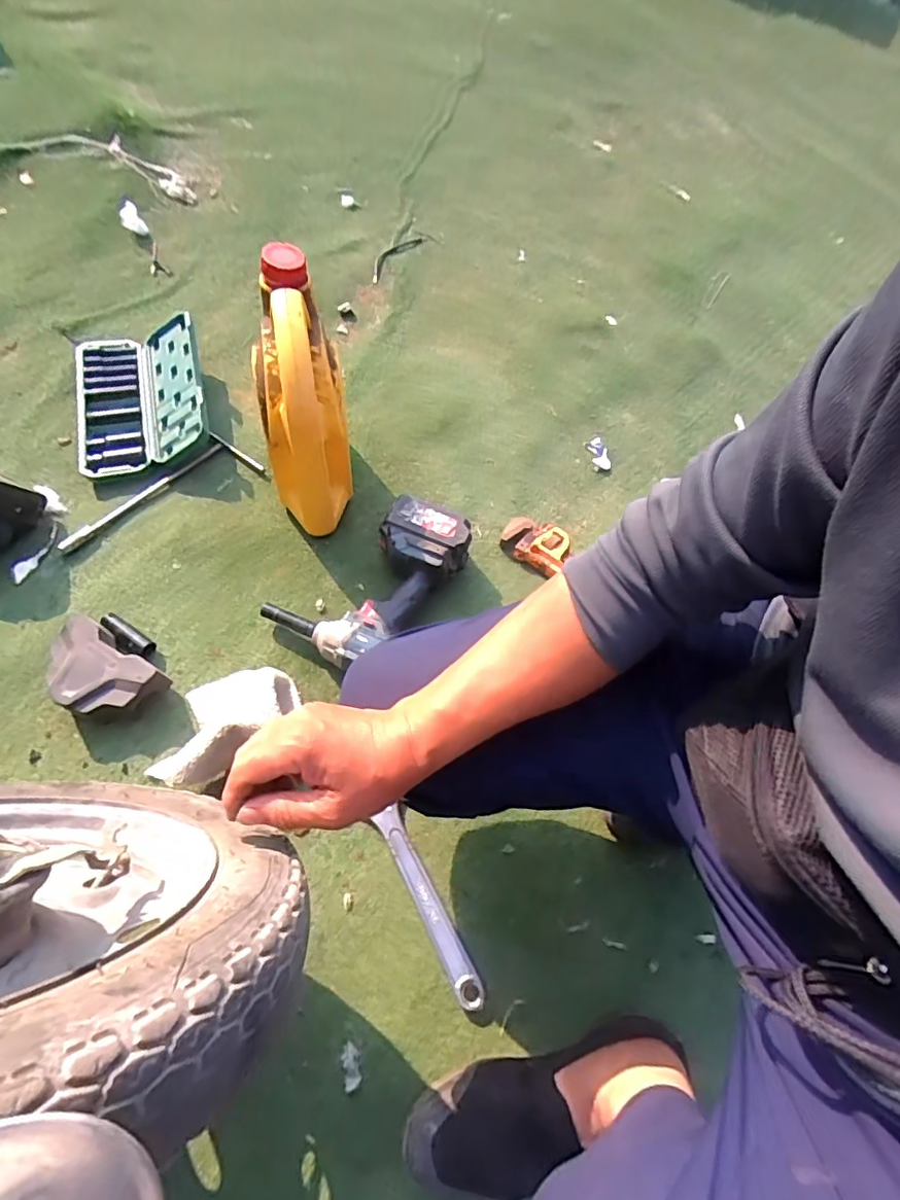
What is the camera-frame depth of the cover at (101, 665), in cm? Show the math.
Opposite edges: (68, 619), (164, 691)
Actual size parallel to the image plane ≈ 14.6 cm
Size in pixels = sqrt((164 - 68)^2 + (691 - 619)^2) = 120 px
Focal length ≈ 580 px
Distance from the camera = focal length * actual size / size in pixels = 580 * 14.6 / 120 = 70.6 cm
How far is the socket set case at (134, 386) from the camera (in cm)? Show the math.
Opposite edges: (175, 314), (174, 459)
Actual size parallel to the image plane ≈ 23.5 cm
Size in pixels = sqrt((175 - 174)^2 + (459 - 314)^2) = 145 px
Distance from the camera = focal length * actual size / size in pixels = 580 * 23.5 / 145 = 94.0 cm
